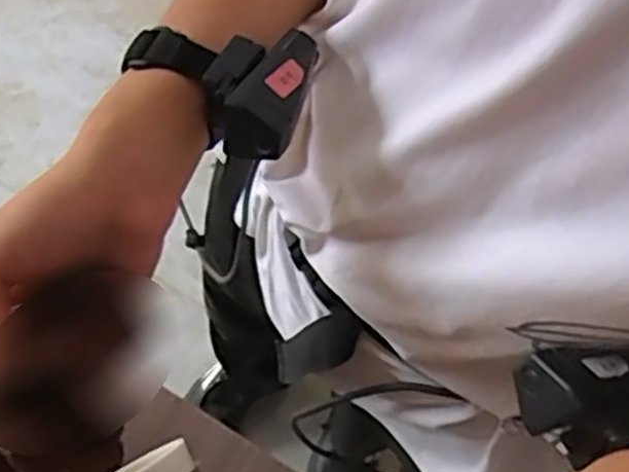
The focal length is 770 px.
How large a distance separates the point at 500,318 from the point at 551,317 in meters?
0.027

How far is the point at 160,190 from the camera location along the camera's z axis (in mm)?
362

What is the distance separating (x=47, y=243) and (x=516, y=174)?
204 mm

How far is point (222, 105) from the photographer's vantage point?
34.4 cm

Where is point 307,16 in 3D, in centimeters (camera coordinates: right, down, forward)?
(-0.4, -12.5, 43.1)

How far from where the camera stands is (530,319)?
0.342 meters

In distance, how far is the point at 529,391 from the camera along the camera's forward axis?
1.140 feet

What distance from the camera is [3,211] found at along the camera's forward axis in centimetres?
34.0

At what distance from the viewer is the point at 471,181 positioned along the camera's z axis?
1.104 feet

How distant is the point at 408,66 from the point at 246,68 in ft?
0.244

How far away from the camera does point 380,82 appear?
0.371 m

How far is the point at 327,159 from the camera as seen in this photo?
420 mm

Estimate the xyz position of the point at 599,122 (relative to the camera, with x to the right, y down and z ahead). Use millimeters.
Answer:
(100, -41, 279)

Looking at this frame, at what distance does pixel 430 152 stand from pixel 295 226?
127 mm

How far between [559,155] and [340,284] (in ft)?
0.538

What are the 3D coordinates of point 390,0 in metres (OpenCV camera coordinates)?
(0.033, -0.102, 0.329)

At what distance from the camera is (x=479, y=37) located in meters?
0.296
